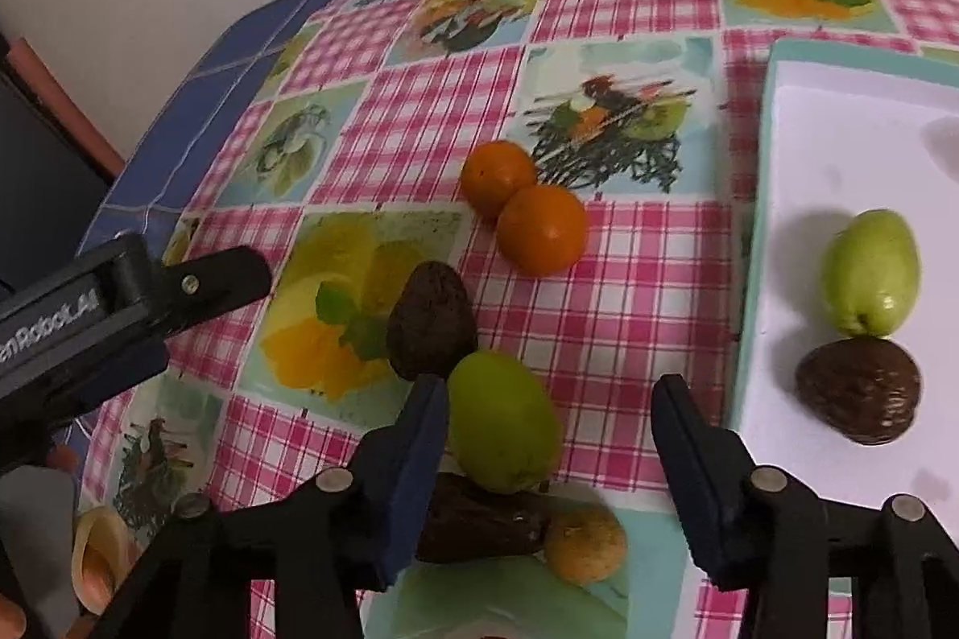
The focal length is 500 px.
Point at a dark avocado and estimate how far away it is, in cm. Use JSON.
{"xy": [431, 323], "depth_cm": 18.5}
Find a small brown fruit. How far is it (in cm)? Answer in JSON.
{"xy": [584, 544], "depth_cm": 13.4}
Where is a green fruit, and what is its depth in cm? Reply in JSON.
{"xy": [504, 423], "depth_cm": 15.0}
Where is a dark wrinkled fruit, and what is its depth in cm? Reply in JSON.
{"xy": [480, 528], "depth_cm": 14.2}
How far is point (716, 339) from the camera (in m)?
0.177
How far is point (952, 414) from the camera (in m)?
0.128
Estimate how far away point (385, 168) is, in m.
0.281
